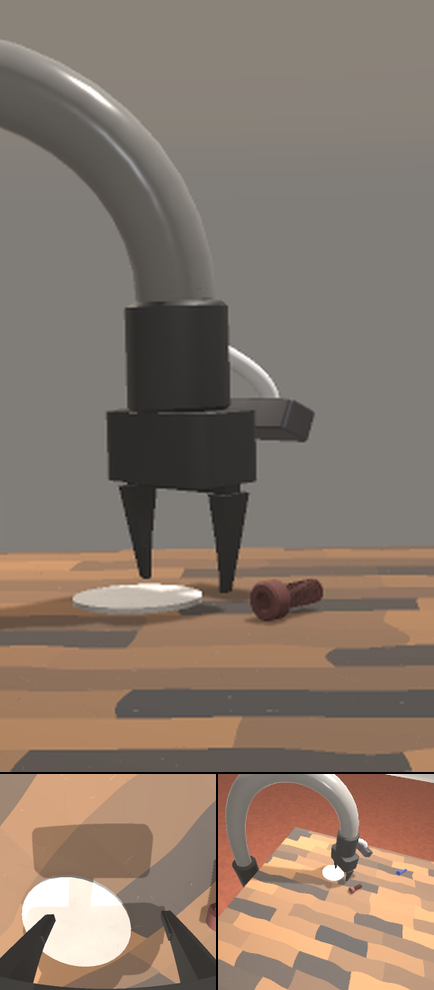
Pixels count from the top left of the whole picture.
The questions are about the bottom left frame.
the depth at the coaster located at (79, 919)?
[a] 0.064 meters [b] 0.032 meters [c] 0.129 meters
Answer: c
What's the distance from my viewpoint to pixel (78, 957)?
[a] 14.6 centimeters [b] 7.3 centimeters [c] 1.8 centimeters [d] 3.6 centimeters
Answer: a
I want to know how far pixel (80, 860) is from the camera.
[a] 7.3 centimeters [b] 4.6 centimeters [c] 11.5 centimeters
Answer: c
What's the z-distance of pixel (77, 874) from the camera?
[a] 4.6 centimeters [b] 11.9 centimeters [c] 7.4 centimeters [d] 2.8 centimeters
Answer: b
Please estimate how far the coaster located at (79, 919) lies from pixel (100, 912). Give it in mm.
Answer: 18 millimeters
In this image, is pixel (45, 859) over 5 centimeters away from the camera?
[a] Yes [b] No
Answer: a
